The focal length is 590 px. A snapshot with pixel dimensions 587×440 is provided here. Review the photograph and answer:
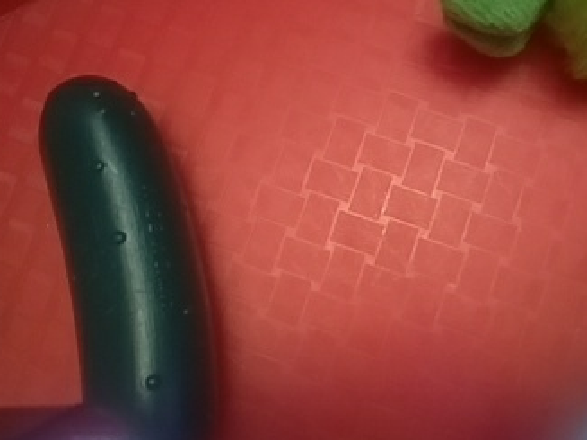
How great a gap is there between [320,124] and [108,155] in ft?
0.137

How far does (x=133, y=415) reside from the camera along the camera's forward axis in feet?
0.330

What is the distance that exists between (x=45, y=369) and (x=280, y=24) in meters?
0.086

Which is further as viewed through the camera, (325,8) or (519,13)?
(325,8)

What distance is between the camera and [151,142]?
112 mm

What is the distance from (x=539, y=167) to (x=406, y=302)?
38mm

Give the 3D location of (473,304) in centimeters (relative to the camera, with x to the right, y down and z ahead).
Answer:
(3.5, 1.7, 11.4)

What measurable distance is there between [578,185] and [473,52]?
0.035 meters

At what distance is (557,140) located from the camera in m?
0.116

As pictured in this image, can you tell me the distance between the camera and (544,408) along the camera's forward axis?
4.31 inches

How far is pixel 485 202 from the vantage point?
0.116 m

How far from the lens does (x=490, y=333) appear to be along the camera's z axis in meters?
0.113

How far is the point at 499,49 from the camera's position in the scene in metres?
0.104

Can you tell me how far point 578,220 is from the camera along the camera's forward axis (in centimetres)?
11.3

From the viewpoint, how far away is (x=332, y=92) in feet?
0.403

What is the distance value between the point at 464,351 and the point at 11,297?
0.305 feet

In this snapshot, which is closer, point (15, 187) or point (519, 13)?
point (519, 13)

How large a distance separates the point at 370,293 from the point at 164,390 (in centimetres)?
4.3

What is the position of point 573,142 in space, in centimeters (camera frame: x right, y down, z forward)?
(5.6, -1.6, 11.5)

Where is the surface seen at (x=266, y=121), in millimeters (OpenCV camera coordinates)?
(-6, -20, 124)
